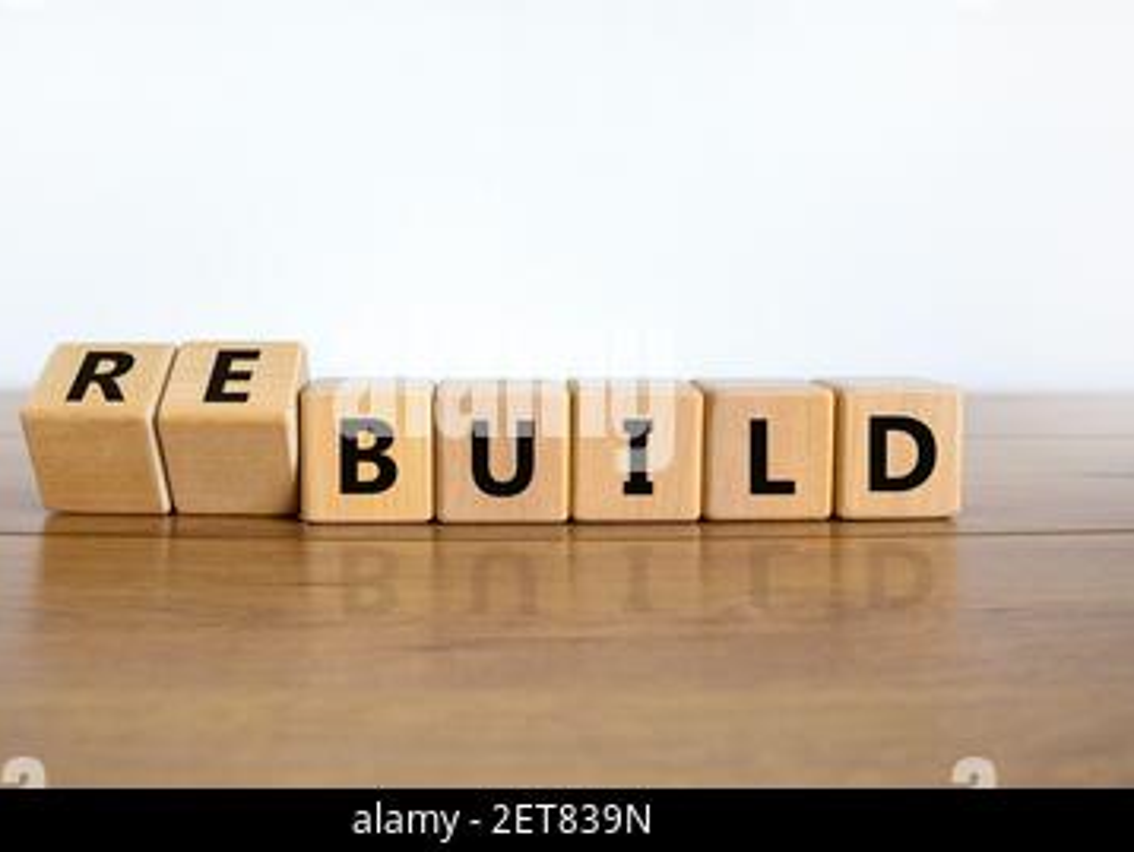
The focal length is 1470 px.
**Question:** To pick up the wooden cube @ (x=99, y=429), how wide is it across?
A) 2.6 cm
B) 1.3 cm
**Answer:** A) 2.6 cm

